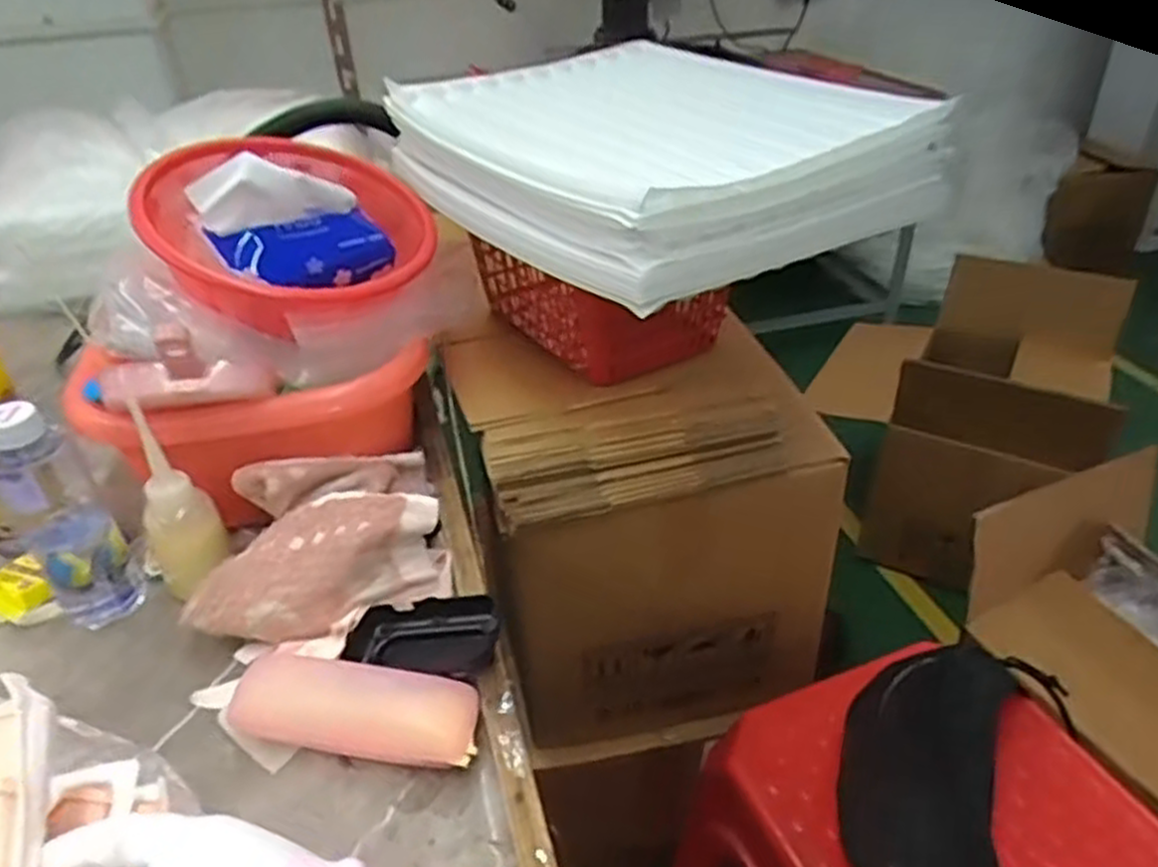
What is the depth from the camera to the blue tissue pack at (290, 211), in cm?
65.1
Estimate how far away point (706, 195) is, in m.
0.621
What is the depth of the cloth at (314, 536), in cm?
60.6
